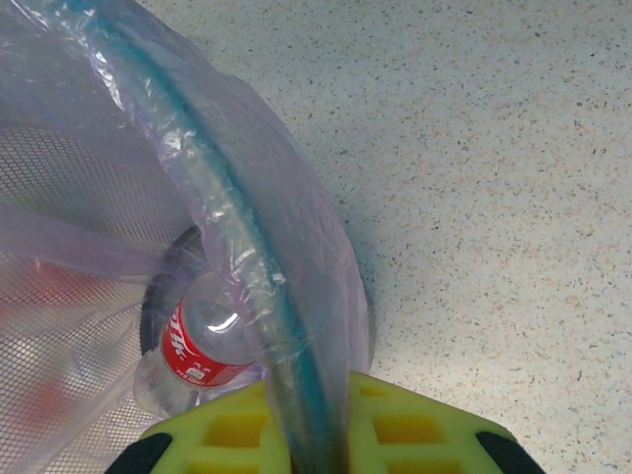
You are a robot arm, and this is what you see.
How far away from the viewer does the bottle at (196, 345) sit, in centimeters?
21.9 centimeters
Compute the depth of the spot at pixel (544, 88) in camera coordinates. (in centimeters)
31.6 centimeters
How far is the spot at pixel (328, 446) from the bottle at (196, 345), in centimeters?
17.0 centimeters
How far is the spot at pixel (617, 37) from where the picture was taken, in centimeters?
30.7 centimeters
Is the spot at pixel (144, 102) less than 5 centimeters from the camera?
no
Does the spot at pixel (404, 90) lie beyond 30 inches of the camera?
no
